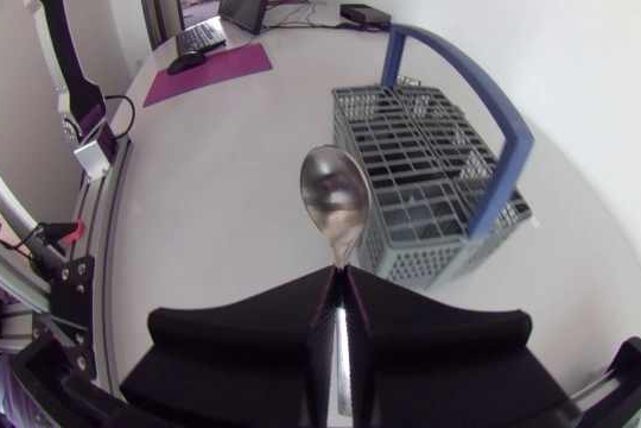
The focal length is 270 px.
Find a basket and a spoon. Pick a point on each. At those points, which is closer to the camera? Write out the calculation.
Basket: at (430, 164), depth ≈ 23.1 cm
Spoon: at (335, 189), depth ≈ 10.2 cm
Compare the depths: 10.2 < 23.1
Closer: spoon
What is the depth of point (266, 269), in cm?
28.8
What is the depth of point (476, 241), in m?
0.189
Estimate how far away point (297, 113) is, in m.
0.475
